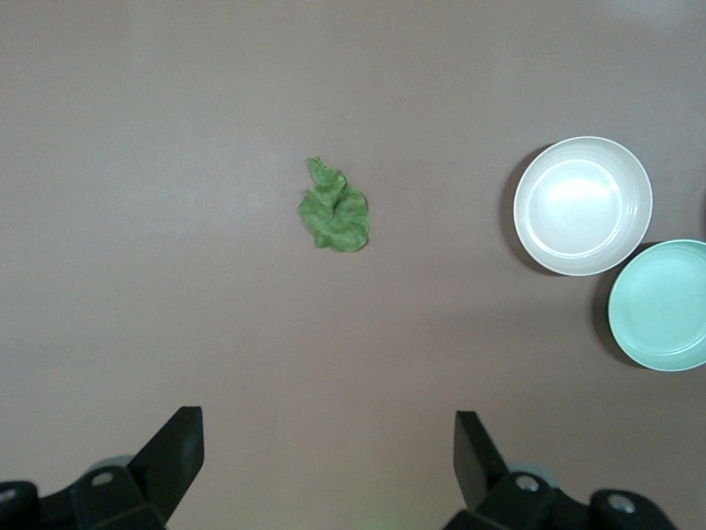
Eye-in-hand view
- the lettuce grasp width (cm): 9.9
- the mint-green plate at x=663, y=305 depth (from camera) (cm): 64.2
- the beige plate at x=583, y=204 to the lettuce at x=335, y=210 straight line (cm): 36.0
